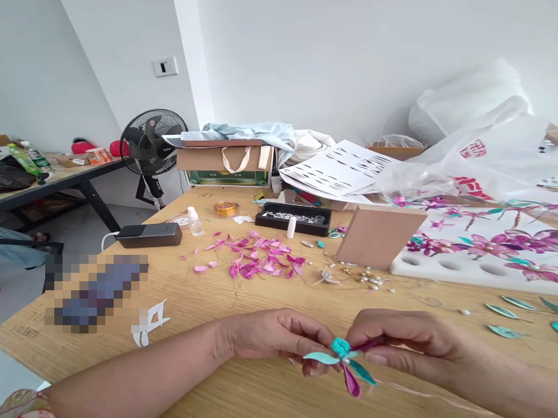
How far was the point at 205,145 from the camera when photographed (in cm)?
56.1

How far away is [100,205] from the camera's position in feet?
3.290

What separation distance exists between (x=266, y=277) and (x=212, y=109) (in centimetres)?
117.9

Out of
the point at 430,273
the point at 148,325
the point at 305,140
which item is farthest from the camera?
the point at 305,140

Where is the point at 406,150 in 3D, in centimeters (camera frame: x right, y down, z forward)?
(36.7, -23.4, 76.5)

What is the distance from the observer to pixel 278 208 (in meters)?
0.563

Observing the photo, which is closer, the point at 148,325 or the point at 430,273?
the point at 148,325

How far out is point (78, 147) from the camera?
121.4 centimetres

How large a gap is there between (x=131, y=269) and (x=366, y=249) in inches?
16.40

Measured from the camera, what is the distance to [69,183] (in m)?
0.780

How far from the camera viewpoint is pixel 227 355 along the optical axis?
216mm

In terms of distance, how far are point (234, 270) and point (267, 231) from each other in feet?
0.509

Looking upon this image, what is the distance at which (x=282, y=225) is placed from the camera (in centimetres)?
50.2

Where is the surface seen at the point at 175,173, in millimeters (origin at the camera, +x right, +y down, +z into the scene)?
(-673, -318, 1224)

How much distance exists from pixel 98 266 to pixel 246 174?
53.9cm

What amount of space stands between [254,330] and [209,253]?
219 millimetres

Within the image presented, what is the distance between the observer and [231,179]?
707mm

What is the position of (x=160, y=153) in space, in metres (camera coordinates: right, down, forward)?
(-0.541, -0.348, 0.838)

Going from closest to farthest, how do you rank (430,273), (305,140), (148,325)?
(148,325) < (430,273) < (305,140)

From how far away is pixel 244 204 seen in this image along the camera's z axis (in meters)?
0.596

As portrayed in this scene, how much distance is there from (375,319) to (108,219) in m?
1.409
